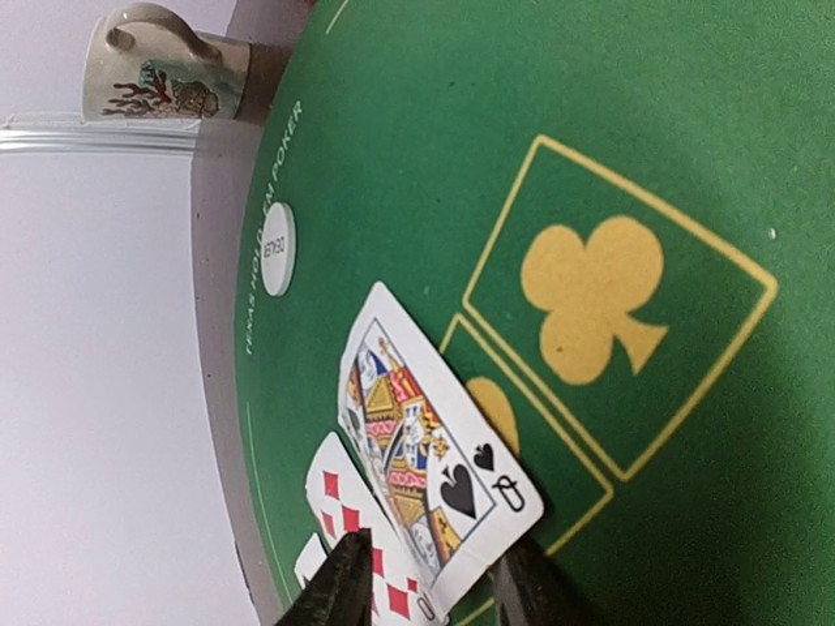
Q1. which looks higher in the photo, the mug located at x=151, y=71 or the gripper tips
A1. The mug located at x=151, y=71

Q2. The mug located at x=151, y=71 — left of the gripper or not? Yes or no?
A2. Yes

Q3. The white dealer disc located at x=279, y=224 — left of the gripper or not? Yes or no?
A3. Yes

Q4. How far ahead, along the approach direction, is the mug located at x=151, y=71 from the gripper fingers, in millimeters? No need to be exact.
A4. About 248 mm

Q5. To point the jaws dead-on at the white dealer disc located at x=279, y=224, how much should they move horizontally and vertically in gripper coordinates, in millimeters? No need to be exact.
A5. 76 mm left, then 47 mm up

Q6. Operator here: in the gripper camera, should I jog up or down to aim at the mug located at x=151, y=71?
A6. Up

